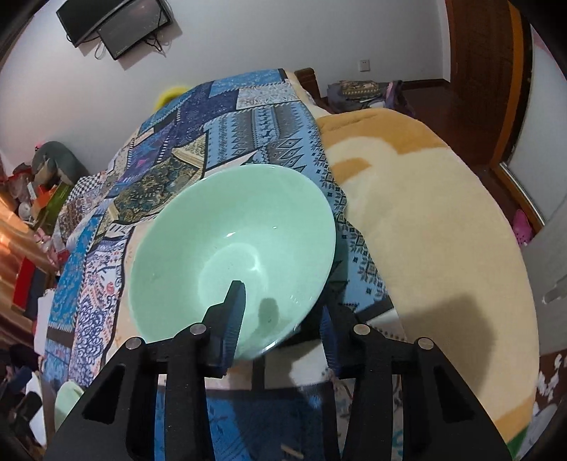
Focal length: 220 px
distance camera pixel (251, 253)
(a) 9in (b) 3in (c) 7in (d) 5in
c
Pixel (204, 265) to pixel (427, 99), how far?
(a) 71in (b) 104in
a
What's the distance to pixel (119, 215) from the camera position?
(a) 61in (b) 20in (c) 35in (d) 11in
d
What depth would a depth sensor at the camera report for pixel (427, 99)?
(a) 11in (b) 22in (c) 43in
c
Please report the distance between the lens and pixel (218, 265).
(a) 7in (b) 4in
a
